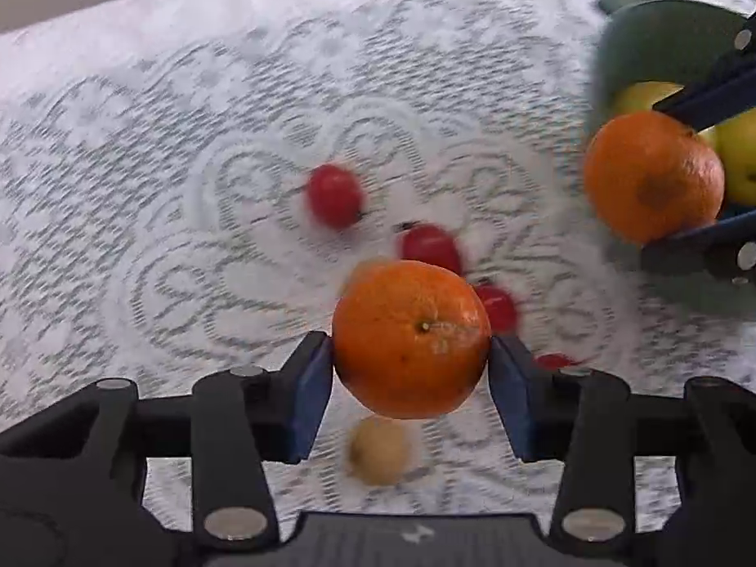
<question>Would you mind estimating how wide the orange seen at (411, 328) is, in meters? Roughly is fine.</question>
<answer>0.04</answer>
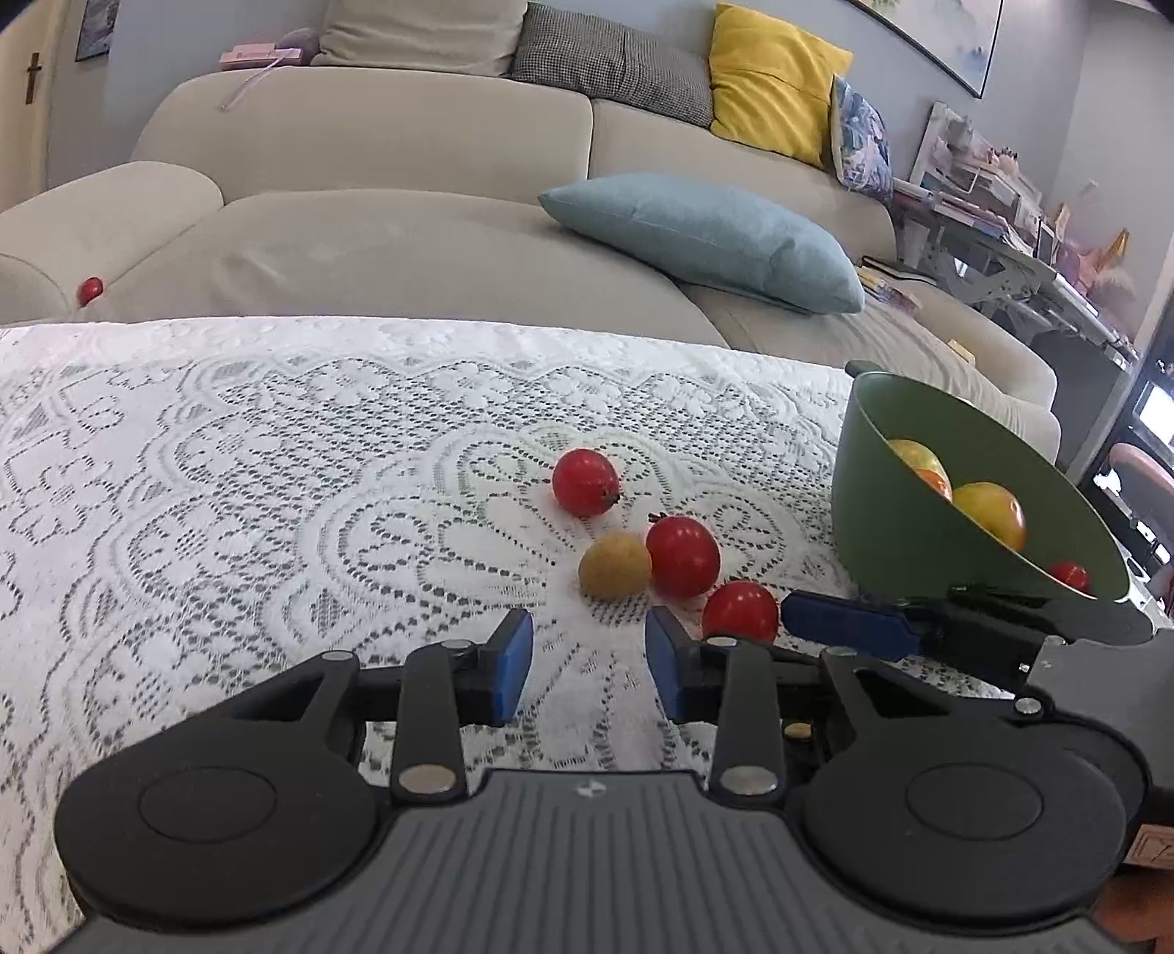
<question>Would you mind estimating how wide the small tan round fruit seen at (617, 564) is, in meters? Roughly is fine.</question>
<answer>0.03</answer>
